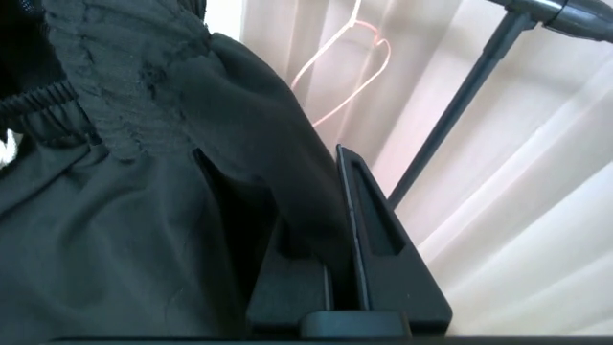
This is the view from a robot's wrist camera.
Depth to pixel 599,63, please.
A. 93 centimeters
B. 22 centimeters
C. 11 centimeters
D. 45 centimeters
D.
Length of the straight line joining pixel 547,136 and pixel 577,121?
A. 2 centimeters
B. 3 centimeters
C. 5 centimeters
C.
Pixel 561,196 and pixel 528,115: distance?
A. 80 centimeters
B. 21 centimeters
C. 155 centimeters
D. 41 centimeters
B.
